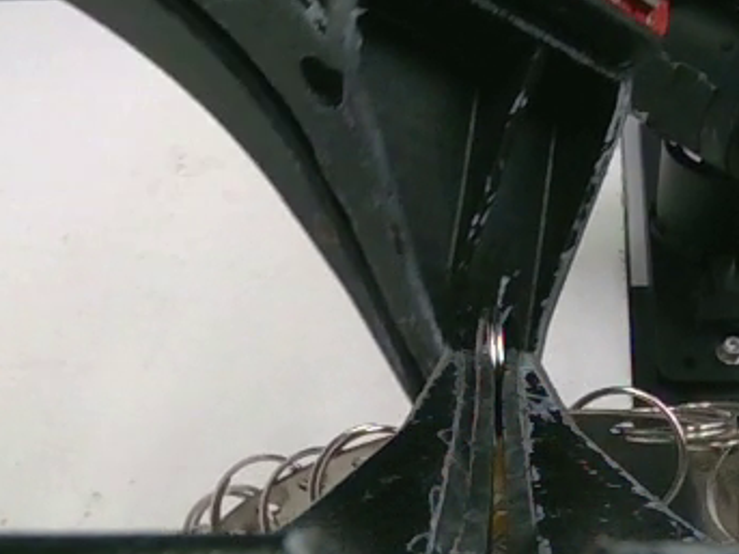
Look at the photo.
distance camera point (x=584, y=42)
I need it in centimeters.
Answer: 17.2 centimeters
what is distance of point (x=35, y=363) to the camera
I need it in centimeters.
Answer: 48.4 centimeters
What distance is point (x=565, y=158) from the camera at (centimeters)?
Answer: 18.1 centimeters
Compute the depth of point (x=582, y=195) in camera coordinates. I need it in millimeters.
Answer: 179 millimeters
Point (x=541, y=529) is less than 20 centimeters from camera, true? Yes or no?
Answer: yes
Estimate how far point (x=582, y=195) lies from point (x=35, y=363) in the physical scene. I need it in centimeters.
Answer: 37.0 centimeters
